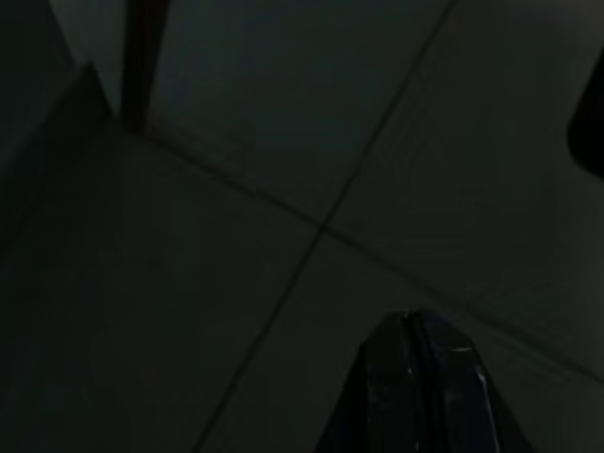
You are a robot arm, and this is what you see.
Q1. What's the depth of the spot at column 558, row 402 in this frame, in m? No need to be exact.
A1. Depth: 0.67 m.

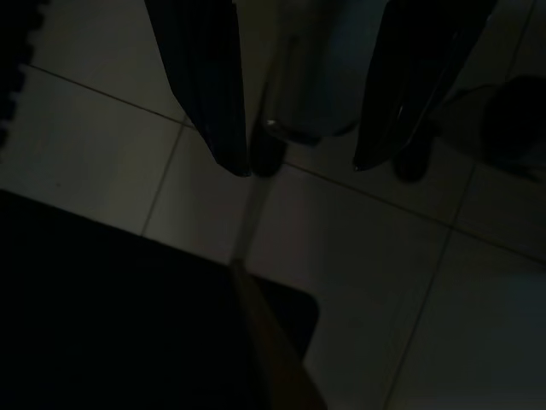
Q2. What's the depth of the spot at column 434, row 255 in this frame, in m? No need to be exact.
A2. Depth: 0.70 m.

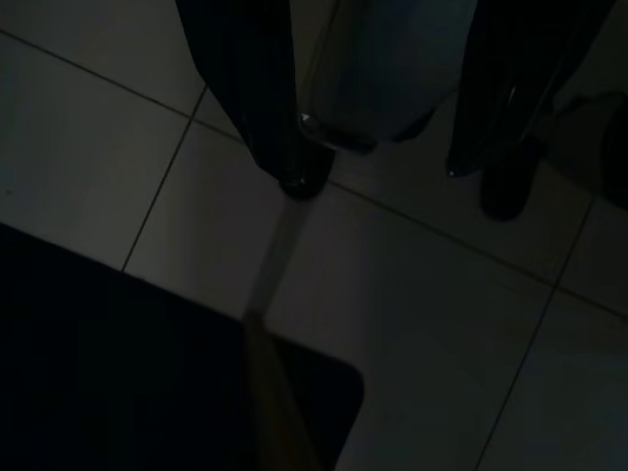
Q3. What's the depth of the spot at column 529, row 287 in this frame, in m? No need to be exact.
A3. Depth: 0.68 m.

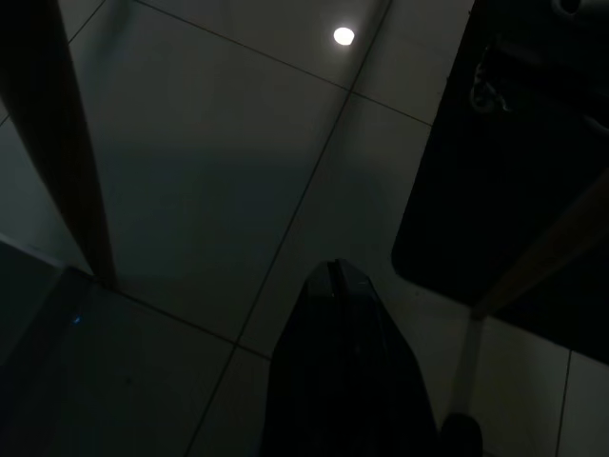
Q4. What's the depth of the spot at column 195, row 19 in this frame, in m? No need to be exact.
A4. Depth: 0.84 m.

